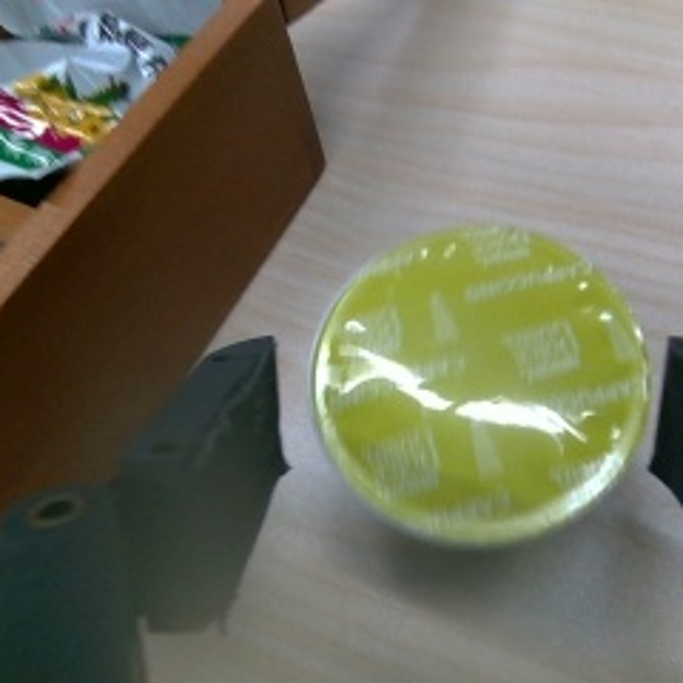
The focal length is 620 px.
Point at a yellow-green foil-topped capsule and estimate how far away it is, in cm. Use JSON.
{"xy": [479, 385], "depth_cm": 8.6}
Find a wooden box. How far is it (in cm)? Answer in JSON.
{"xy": [9, 408], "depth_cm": 9.9}
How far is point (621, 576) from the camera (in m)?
0.12
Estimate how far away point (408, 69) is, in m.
0.18
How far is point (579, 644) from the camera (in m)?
0.11
